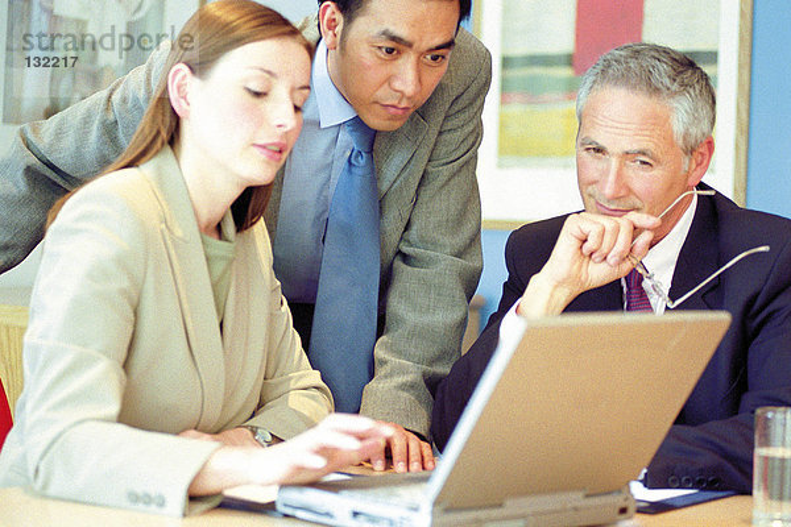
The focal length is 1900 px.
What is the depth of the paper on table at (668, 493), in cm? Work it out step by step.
Opposite edges: (630, 483), (697, 493)
Physical span ≈ 7.3 cm
Span in the image = √((697 − 630)² + (493 − 483)²) = 68 px
Distance from the camera = focal length × physical span ÷ span in the image = 1900 × 7.3 ÷ 68 = 204.0 cm
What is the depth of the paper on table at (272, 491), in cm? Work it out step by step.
Opposite edges: (223, 497), (348, 478)
Physical span ≈ 13.1 cm
Span in the image = √((348 − 223)² + (497 − 478)²) = 126 px
Distance from the camera = focal length × physical span ÷ span in the image = 1900 × 13.1 ÷ 126 = 197.5 cm
